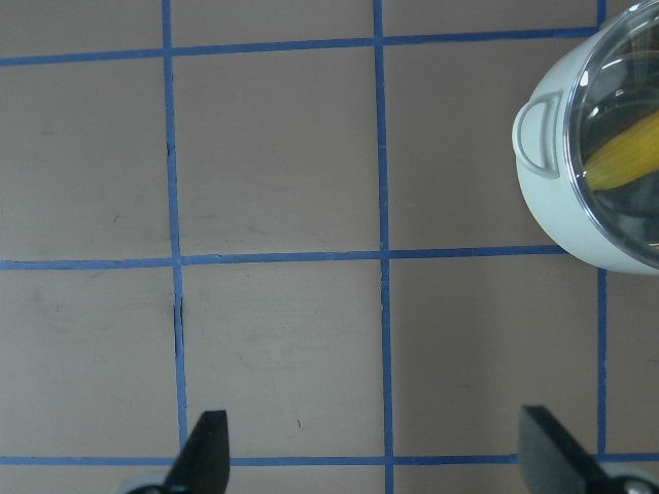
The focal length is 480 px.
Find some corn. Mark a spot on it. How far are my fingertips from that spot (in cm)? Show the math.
Where the fingertips would meet: at (369, 419), depth ≈ 16.0 cm
Corn: at (630, 156), depth ≈ 44.0 cm
Ahead = object depth - fingertip depth = 44.0 - 16.0 = 28.0 cm
Right of the fingertips ≈ 26.3 cm
Down from the fingertips ≈ -14.1 cm
Total distance = sqrt(ahead^2 + right^2 + down^2) = sqrt(28.0^2 + 26.3^2 + (-14.1)^2) = 40.9 cm
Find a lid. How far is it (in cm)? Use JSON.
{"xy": [612, 117], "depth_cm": 47.8}
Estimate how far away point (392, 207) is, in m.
0.533
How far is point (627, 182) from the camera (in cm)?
45.3
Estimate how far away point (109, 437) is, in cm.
56.0
